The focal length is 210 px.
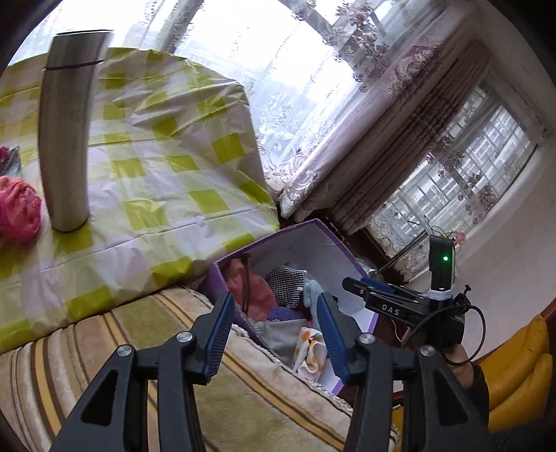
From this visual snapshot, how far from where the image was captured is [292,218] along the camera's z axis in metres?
1.48

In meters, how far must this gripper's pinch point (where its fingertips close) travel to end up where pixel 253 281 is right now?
0.17

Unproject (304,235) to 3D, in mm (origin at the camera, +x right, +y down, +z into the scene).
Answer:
(68, -4, 507)

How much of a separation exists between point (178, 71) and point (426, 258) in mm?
2215

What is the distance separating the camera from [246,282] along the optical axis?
28.5 cm

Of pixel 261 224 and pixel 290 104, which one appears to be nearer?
pixel 261 224

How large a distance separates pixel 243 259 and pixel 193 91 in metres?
0.42

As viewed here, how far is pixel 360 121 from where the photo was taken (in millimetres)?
988

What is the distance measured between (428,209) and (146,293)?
213.9cm

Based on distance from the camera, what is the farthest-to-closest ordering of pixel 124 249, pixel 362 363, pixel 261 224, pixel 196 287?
pixel 261 224 → pixel 196 287 → pixel 124 249 → pixel 362 363

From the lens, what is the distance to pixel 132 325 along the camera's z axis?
15.2 cm

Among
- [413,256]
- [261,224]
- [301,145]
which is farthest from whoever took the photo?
[413,256]

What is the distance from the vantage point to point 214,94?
0.39 meters

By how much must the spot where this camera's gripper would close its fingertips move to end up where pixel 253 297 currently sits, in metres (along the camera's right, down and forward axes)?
(-0.031, 0.049, 0.158)

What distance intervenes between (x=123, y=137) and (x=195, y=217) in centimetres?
25.9

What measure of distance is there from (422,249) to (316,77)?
171.8 cm

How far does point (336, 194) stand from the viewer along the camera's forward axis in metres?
1.60

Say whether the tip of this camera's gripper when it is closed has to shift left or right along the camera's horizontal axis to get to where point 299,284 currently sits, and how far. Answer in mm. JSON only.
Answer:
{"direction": "right", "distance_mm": 39}

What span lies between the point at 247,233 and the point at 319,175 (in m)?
1.00

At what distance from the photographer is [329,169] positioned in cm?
119.6

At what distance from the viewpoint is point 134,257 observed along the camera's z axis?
21.4cm

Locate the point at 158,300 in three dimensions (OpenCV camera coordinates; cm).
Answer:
(-12.8, 6.9, 20.0)

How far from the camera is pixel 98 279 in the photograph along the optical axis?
17.3 cm

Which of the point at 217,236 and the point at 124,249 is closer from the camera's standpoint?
the point at 124,249

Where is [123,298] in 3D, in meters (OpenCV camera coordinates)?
(-0.168, 0.067, 0.183)

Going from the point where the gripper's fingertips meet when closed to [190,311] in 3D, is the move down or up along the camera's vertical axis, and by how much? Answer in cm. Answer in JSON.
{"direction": "down", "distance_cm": 4.1}

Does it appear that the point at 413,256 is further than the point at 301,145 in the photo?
Yes
